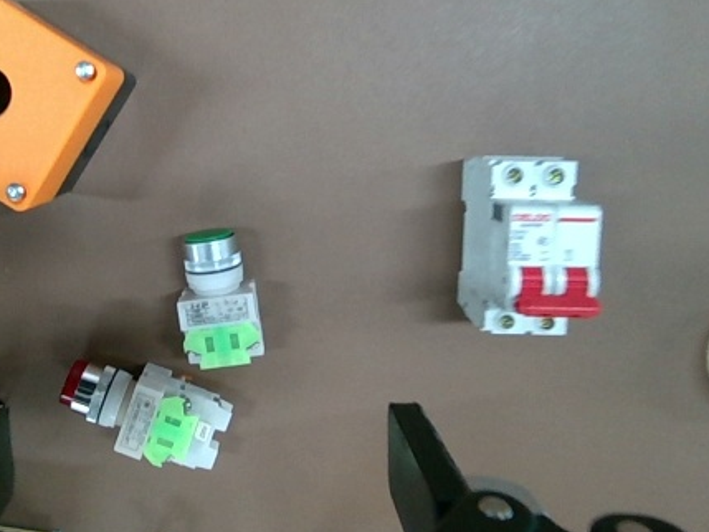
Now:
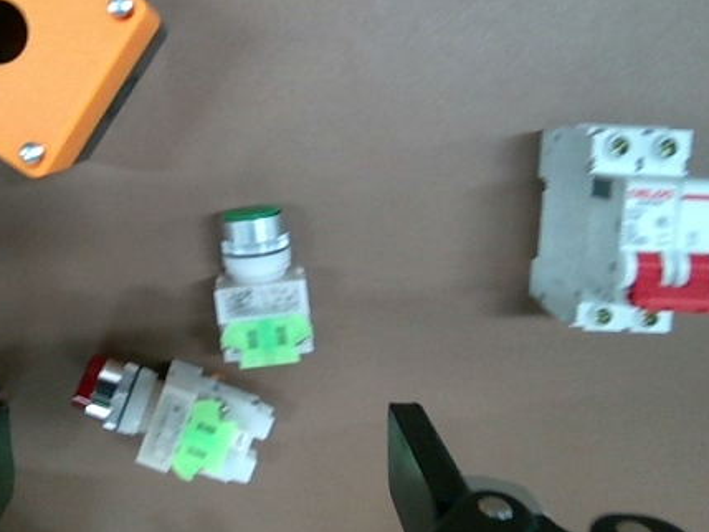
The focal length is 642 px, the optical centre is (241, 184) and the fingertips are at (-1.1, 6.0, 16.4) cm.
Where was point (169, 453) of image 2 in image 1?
[141, 443]
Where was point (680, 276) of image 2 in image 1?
[558, 287]
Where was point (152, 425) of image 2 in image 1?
[127, 419]
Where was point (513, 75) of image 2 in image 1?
[435, 112]
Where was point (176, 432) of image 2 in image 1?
[146, 424]
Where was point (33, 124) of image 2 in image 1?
[17, 168]
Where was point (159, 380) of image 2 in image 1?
[133, 381]
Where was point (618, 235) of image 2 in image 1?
[507, 252]
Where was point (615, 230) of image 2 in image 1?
[505, 248]
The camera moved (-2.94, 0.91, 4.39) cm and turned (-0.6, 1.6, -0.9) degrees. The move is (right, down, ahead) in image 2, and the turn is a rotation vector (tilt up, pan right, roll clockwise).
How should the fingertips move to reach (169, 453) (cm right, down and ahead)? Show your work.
Same point in image 1: (141, 443)
Lens distortion: small
Corrected for the turn = (141, 443) rotated by (0.6, -1.6, 0.9) degrees = (119, 435)
Disparity in x = 119 - 169 = -50 px
Pixels from centre = 119 - 241 = -122 px
Depth = (focal length * move right - pixels from centre * move ahead) / disparity = (642 * (-2.94) - (-122) * 4.39) / (-50) = (-1887.48 - (-535.58)) / (-50) = -1351.9 / (-50) = 27.0 cm
Right of the camera = (x - centre x) * depth / focal length = (169 - 241) * 27.0 / 642 = -3.0 cm
Down from the camera = (y - centre y) * depth / focal length = (453 - 184) * 27.0 / 642 = 11.3 cm
Offset = (right, down, depth) - fingertips = (-3.0, 11.3, 27.0) - (-1.1, 6.0, 16.4) = (-1.9, 5.3, 10.6) cm
Between the fingers? no
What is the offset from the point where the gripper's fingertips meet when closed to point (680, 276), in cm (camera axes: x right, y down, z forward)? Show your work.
Same point in image 1: (558, 287)
Lens distortion: small
Corrected for the turn = (558, 287) rotated by (0.6, -1.6, 0.9) degrees = (534, 284)
Disparity in x = 534 - 680 = -146 px
Pixels from centre = 534 - 241 = 293 px
Depth = (focal length * move right - pixels from centre * move ahead) / disparity = (642 * (-2.94) - 293 * 4.39) / (-146) = (-1887.48 - 1286.27) / (-146) = -3173.75 / (-146) = 21.7 cm
Right of the camera ≈ 15.0 cm
Down from the camera ≈ 3.2 cm
Offset = (right, down, depth) - fingertips = (15.0, 3.2, 21.7) - (-1.1, 6.0, 16.4) = (16.1, -2.8, 5.3) cm
Between the fingers? no
